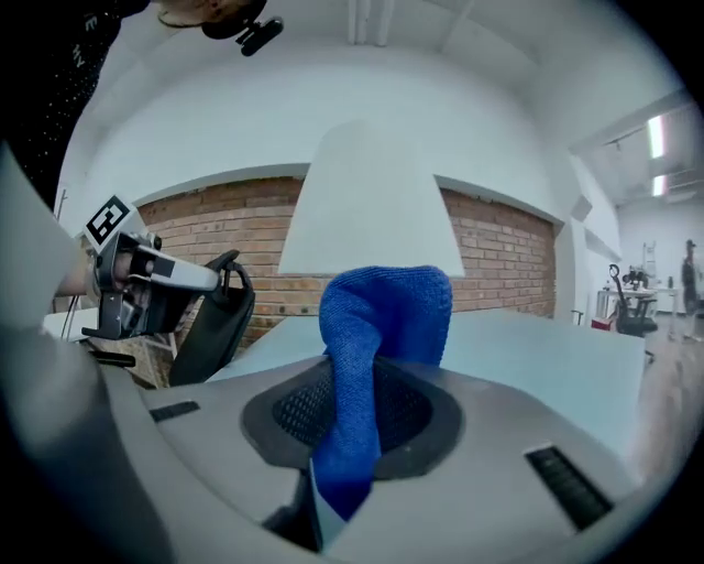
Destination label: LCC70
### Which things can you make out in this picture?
I can see a blue cloth, a grey gripper, another gripper-like device with a black-and-white square marker, a pale table, a brick and white wall, an office chair, and people.

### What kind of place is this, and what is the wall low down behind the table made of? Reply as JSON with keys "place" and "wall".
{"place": "indoor workspace", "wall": "brick"}

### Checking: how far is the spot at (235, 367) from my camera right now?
Approximately 28.8 cm.

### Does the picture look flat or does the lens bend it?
Bent, like a fisheye lens

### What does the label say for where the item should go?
LCC70

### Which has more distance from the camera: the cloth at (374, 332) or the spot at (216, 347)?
The spot at (216, 347).

